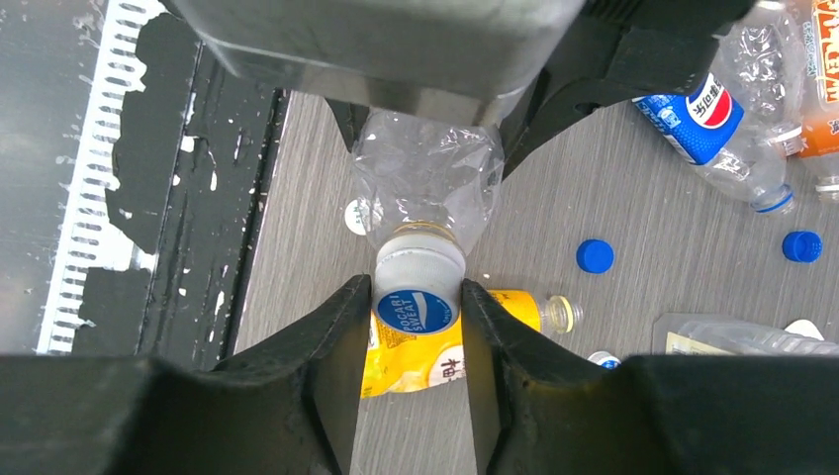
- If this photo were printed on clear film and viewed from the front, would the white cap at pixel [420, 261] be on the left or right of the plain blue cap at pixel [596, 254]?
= left
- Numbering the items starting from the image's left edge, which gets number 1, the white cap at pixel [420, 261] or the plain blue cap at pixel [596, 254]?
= the white cap
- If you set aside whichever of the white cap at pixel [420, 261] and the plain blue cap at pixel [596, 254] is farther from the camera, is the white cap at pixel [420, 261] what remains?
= yes
